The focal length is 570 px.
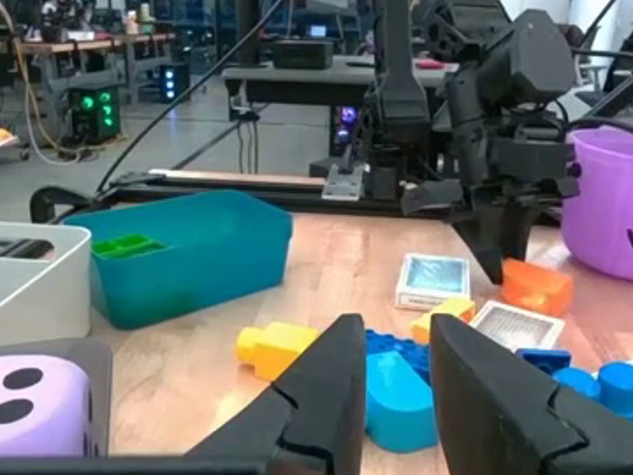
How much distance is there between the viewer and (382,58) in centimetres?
71.4

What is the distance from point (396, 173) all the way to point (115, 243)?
381mm

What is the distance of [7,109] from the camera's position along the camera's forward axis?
4.715 meters

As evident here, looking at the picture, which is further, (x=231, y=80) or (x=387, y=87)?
(x=231, y=80)

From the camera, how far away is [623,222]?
21.36 inches

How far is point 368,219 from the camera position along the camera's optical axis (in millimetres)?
746

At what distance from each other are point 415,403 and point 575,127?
49.2 centimetres

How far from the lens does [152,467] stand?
3.6 centimetres

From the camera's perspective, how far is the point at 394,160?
760mm

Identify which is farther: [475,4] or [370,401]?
[475,4]

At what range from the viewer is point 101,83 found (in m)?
5.028

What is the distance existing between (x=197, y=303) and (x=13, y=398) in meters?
0.251

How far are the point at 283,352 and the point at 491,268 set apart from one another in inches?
9.33

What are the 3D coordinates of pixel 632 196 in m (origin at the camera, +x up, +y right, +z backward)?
(0.039, 0.301, -0.527)

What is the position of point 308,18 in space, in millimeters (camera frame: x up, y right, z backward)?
(495, -17, -1283)

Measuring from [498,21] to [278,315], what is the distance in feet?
1.151

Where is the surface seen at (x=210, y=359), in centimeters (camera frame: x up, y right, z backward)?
(-9.3, -8.1, -43.9)

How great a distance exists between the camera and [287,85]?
1.136 metres

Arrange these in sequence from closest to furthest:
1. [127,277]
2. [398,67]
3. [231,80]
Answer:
[127,277], [398,67], [231,80]

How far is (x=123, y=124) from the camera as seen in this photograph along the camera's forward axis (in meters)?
5.277

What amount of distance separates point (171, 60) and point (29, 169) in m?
1.860

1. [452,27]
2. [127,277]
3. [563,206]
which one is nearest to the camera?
[127,277]

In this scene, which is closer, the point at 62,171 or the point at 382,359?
the point at 382,359
